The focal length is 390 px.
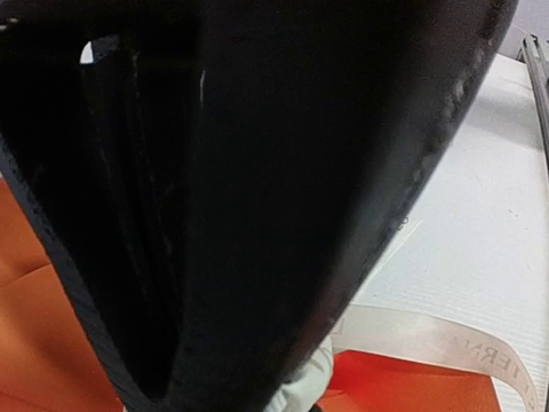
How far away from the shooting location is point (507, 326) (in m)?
0.240

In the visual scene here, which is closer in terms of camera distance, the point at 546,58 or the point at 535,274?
the point at 535,274

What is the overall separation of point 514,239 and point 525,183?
0.072 m

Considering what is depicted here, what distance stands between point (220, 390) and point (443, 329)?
167 millimetres

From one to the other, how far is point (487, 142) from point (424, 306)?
0.200 meters

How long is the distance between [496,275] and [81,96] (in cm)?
30.3

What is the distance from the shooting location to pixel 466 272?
26.7 cm

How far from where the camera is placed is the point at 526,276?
0.263 meters

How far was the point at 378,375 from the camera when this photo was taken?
0.180 m

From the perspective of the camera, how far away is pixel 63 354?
13.6cm

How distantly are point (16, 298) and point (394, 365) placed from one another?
177 millimetres

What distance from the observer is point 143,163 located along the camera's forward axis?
0.054m

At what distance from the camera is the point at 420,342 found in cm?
17.5

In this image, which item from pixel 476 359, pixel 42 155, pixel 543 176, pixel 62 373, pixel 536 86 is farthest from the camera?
pixel 536 86

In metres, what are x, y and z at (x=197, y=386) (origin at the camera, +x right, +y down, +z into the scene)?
(-0.008, 0.020, 0.040)

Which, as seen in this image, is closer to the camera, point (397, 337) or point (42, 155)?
point (42, 155)

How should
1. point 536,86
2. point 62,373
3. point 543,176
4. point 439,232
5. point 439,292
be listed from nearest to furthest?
point 62,373
point 439,292
point 439,232
point 543,176
point 536,86

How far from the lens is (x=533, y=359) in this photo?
223 mm

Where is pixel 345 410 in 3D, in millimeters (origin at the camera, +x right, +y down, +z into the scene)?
(36, 96, 167)

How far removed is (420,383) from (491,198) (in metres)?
0.203

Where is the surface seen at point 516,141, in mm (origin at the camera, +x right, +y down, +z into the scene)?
(256, -69, 355)

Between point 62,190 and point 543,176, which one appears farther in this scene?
point 543,176

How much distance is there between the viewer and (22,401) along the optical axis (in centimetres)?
12.2
